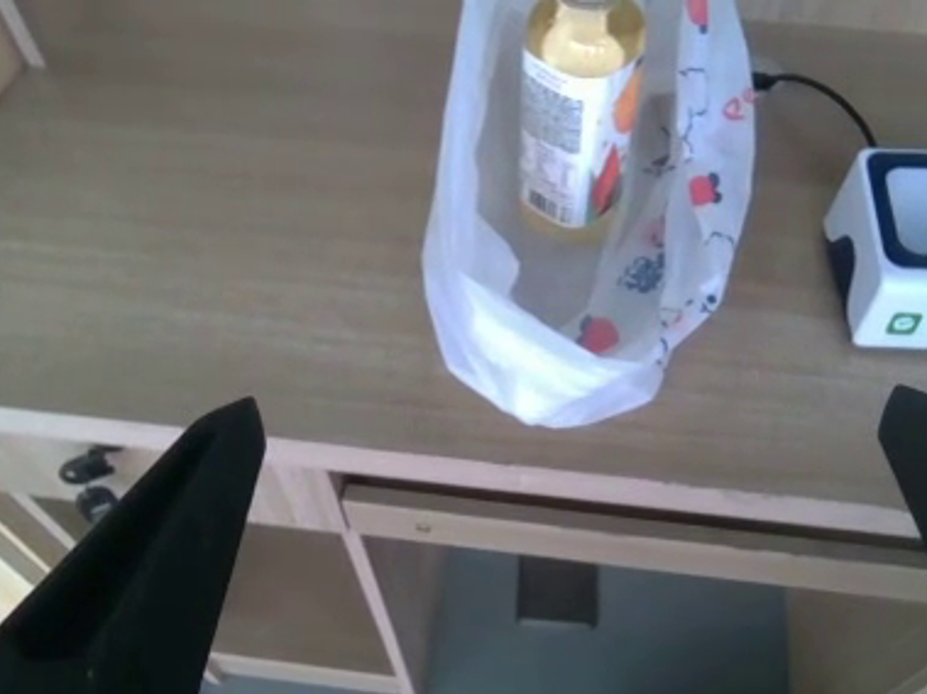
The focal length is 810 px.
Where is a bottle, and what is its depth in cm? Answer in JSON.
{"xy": [583, 47], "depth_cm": 43.9}
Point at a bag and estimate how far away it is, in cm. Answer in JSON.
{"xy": [610, 309], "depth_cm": 50.8}
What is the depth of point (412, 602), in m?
0.923
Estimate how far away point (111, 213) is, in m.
0.561
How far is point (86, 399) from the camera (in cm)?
47.4
